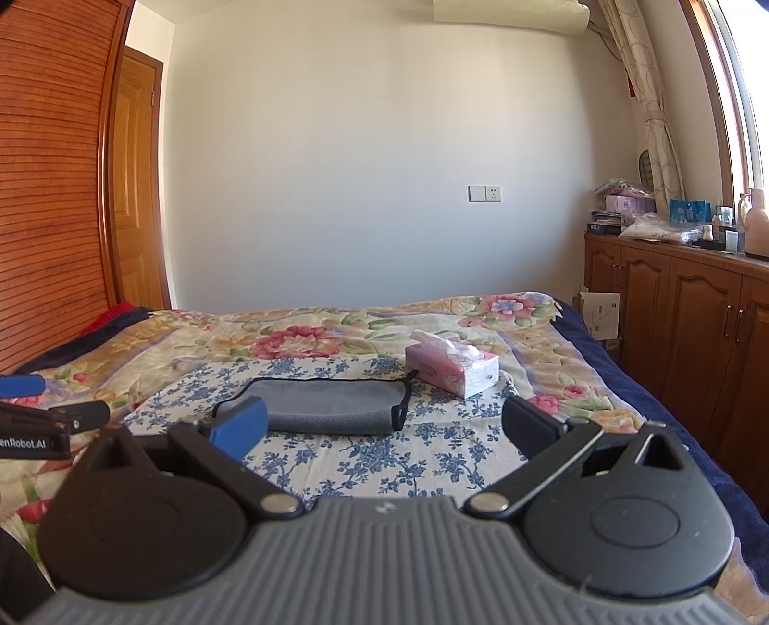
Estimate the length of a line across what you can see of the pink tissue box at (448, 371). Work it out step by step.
True span ≈ 17.4 cm
Edge pixels: (406, 365), (498, 378)
Span in pixels = √((498 − 406)² + (378 − 365)²) = 93 px
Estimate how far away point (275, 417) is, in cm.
49.7
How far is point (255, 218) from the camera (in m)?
1.884
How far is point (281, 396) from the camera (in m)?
0.582
